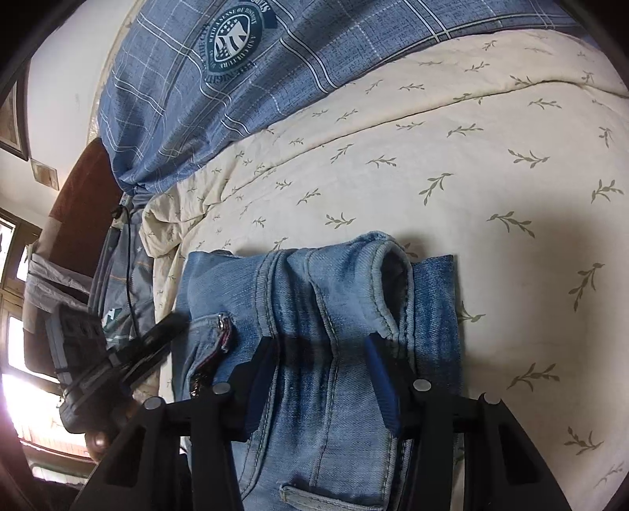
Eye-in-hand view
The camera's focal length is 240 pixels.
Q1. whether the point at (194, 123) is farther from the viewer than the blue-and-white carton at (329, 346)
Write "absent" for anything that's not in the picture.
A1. absent

Q2. Tell me the distance from the viewpoint to the point at (215, 308). Reply in plain English.
A2. Its depth is about 14.6 cm.

Q3. camera to the cream leaf-print bedspread at (452, 165) distance pls
Reply in plain English. Write "absent" for anything that's not in the picture.
A3. That's 12.2 cm.

Q4. The point at (348, 114) vs the point at (381, 471): is the first one nearer the camera?
A4. No.

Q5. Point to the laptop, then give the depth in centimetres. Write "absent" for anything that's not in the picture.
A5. absent

